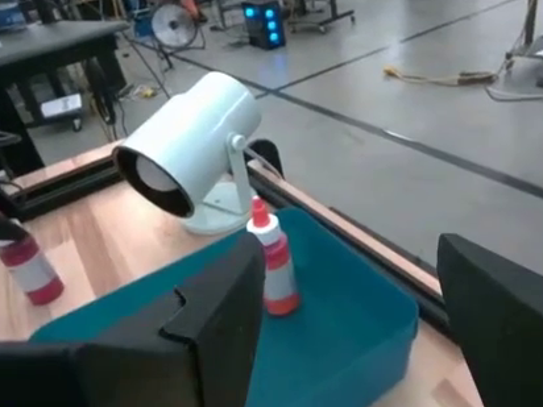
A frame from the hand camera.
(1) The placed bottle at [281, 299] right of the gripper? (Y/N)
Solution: N
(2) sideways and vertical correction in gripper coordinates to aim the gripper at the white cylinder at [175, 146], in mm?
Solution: 151 to the left, 71 down
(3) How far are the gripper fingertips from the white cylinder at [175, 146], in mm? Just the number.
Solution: 367
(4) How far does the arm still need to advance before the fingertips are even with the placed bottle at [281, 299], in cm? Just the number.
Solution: 22.5
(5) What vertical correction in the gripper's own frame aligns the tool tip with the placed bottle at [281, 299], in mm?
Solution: 184 down
